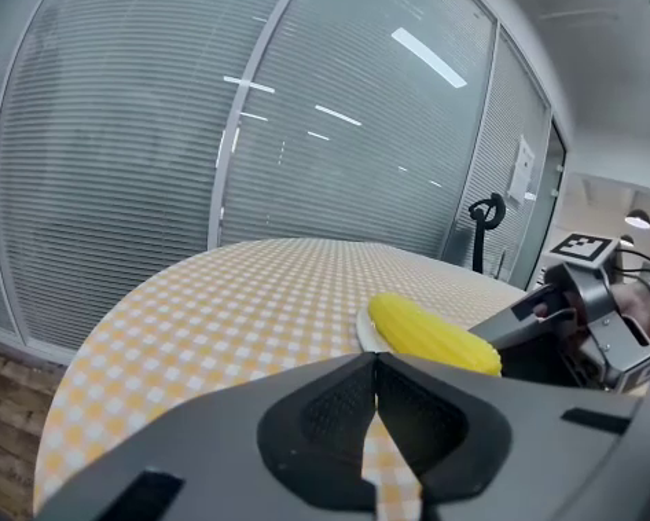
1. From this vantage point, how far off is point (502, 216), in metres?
0.70 meters
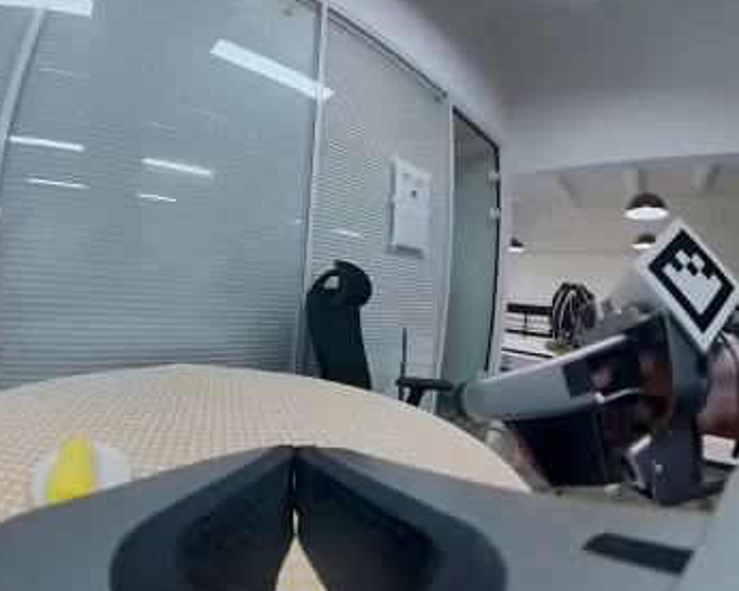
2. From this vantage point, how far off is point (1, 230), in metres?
0.49 meters
